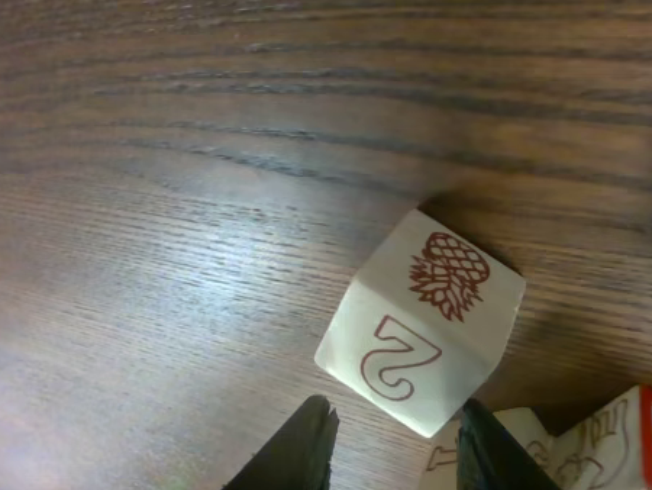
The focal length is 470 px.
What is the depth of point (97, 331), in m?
0.193
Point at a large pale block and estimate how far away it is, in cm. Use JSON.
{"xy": [419, 329], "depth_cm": 8.8}
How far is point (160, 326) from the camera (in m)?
0.173
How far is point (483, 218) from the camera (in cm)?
10.3
